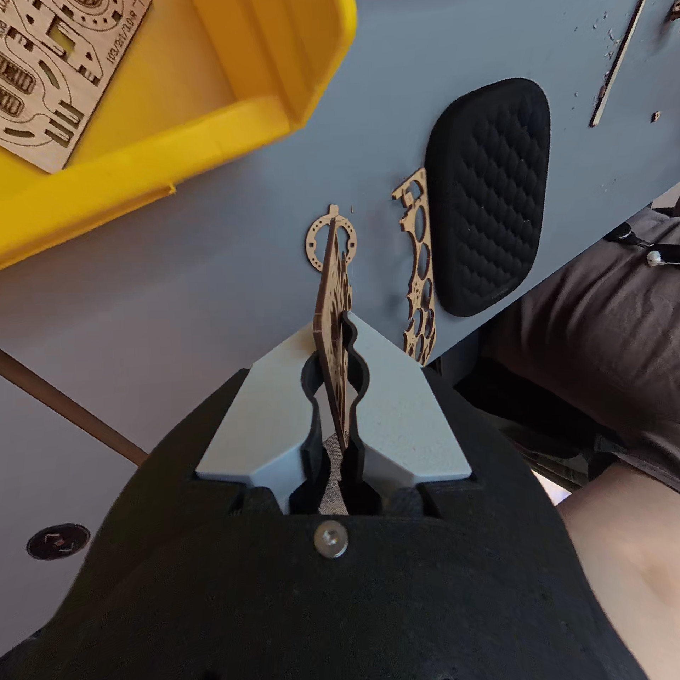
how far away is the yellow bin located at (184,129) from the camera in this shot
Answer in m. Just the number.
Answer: 0.110
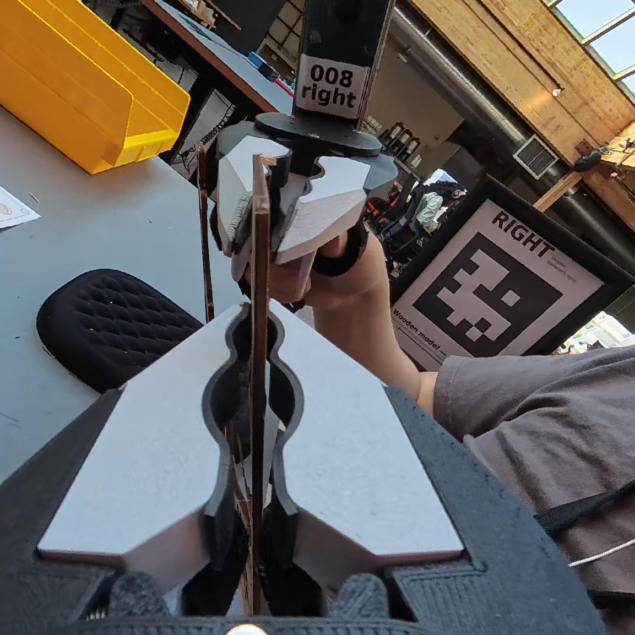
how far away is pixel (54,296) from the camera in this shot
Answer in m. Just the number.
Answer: 0.285
